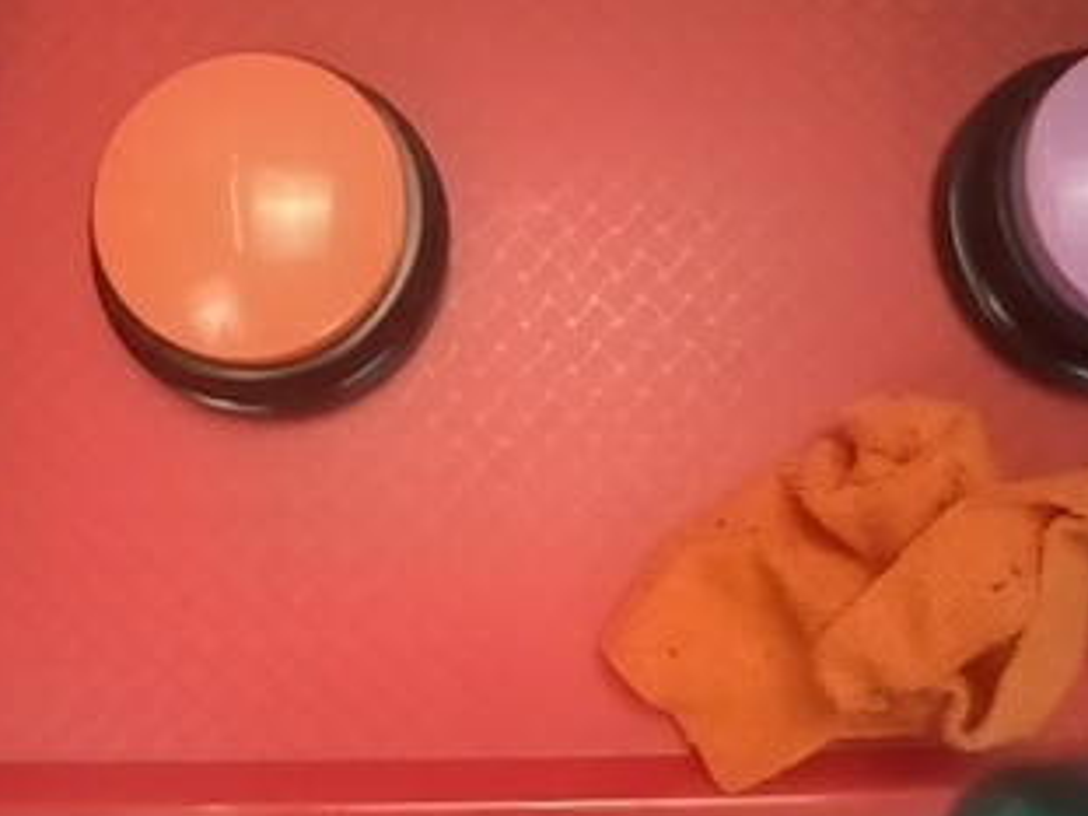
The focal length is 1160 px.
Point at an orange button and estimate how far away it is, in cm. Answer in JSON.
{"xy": [260, 211], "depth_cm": 25.7}
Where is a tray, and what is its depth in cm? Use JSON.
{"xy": [159, 733], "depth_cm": 27.6}
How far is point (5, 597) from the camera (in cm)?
27.7
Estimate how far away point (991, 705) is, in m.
0.256
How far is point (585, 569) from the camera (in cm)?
28.0
